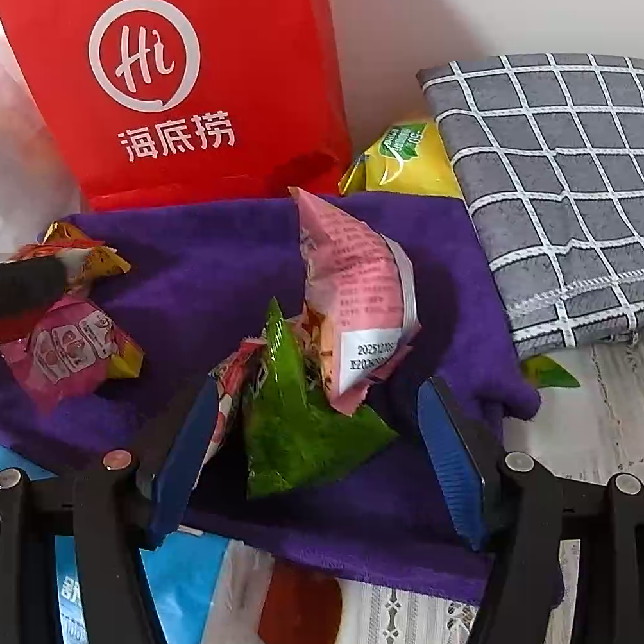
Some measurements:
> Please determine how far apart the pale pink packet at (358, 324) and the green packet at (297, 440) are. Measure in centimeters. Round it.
That's roughly 5 centimeters.
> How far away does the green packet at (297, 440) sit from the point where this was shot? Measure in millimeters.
149 millimeters, roughly.
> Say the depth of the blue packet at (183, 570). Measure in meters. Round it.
0.10 meters, roughly.
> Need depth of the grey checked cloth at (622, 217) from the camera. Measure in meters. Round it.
0.20 meters or so.
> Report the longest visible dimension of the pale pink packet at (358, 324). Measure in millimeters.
Maybe 77 millimeters.
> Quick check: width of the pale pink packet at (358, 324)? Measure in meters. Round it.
It measures about 0.05 meters.
